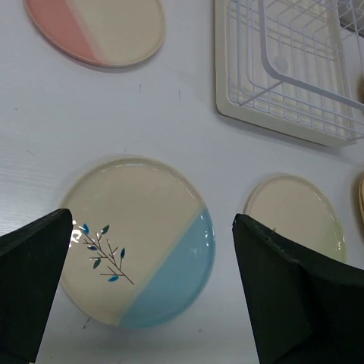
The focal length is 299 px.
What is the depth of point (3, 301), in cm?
8.7
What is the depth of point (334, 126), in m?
0.53
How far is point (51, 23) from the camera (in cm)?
39.0
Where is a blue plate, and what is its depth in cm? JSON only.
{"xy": [140, 239], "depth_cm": 36.8}
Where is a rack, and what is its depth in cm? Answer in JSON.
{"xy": [291, 68], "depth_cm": 55.7}
